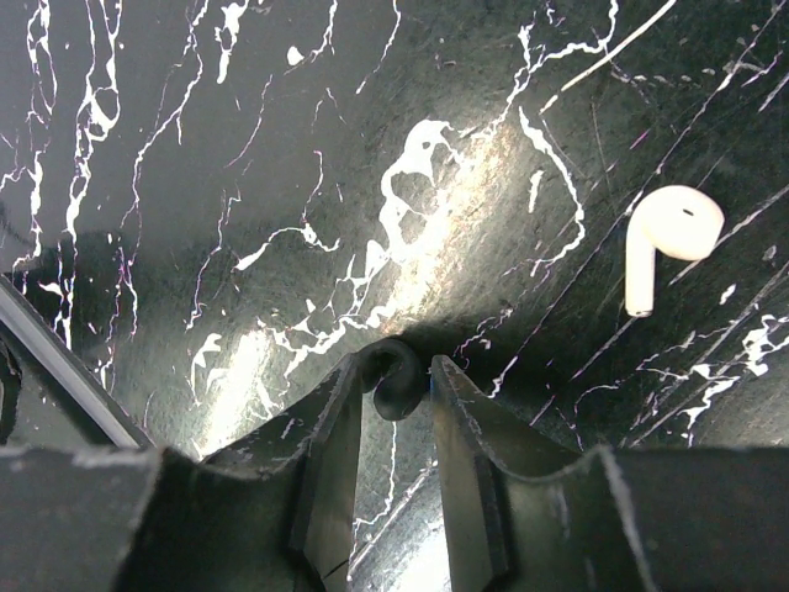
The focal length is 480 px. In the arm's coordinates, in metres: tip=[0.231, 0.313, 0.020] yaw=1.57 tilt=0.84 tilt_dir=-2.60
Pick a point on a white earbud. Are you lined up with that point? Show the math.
White earbud: pixel (678, 221)
Going straight down, the gripper lands at: (403, 359)
Gap right in the picture ≈ 0.073 m
Gap up in the picture ≈ 0.044 m
Picture right, in the arm's axes = (cos(yaw), sin(yaw)) = (cos(1.57), sin(1.57)) = (0.001, 1.000)
Picture up, in the arm's axes = (-sin(yaw), cos(yaw)) = (-1.000, 0.001)
Move = gap right * picture right + gap up * picture up = 0.073 * (0.001, 1.000) + 0.044 * (-1.000, 0.001) = (-0.044, 0.073) m
New position = tip + move = (0.231, 0.313) + (-0.044, 0.073) = (0.187, 0.386) m
Distance to move = sqrt((-0.044)^2 + 0.073^2) = 0.085 m
Lined up (within 0.02 m)? 0.085 >= 0.02, so no
